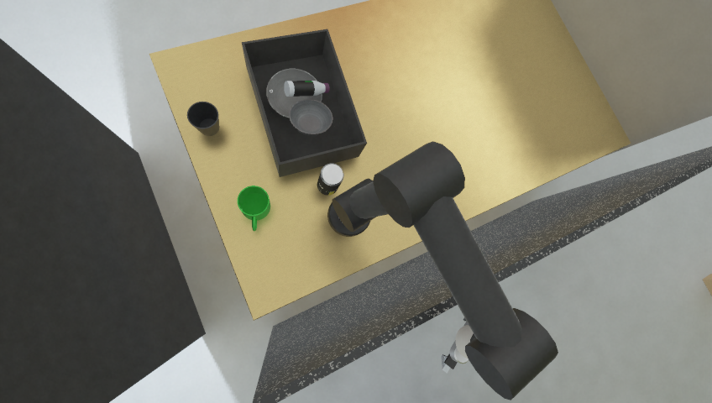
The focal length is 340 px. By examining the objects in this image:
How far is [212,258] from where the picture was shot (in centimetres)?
156.1

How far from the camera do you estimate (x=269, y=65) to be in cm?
111.2

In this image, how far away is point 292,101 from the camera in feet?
3.60

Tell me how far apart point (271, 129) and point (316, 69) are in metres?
0.26

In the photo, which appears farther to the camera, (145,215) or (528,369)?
(145,215)

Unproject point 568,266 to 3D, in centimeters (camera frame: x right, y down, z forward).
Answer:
(117.6, 36.1, 190.7)

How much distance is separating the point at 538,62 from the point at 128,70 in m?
1.84

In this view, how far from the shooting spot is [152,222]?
1.39 meters

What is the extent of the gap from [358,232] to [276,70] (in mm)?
584

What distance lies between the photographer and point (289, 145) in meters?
1.07

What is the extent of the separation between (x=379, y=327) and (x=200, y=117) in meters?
0.78

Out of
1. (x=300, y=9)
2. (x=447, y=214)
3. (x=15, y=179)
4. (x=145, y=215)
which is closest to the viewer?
(x=447, y=214)

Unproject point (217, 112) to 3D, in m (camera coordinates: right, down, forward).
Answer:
(-0.391, -0.251, 0.967)

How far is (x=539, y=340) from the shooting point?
1.812ft

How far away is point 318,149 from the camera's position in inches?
42.70

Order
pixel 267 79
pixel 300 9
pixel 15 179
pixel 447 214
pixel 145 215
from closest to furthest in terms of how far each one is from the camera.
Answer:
pixel 447 214 < pixel 15 179 < pixel 267 79 < pixel 145 215 < pixel 300 9

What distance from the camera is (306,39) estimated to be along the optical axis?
3.452ft

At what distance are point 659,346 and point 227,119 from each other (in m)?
2.49

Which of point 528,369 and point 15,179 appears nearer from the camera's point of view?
point 528,369

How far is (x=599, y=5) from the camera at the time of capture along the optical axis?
1262 millimetres

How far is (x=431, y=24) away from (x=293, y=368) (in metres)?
1.22

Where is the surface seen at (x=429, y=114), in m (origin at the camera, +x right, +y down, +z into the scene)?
(0.255, -0.302, 1.193)
